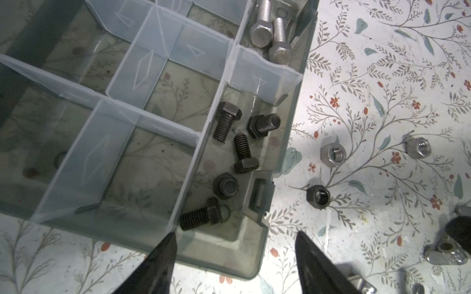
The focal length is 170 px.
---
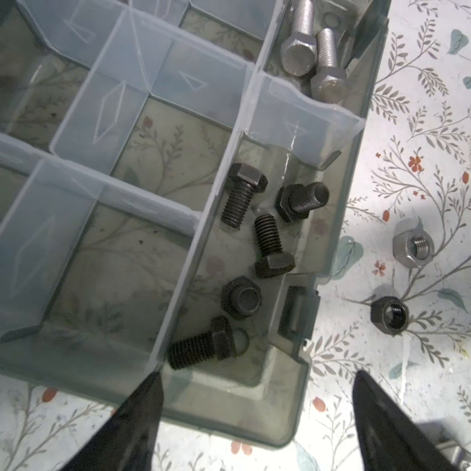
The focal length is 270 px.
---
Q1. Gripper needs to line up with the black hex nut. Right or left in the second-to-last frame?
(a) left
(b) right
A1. b

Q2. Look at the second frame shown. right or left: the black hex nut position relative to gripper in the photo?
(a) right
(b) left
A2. a

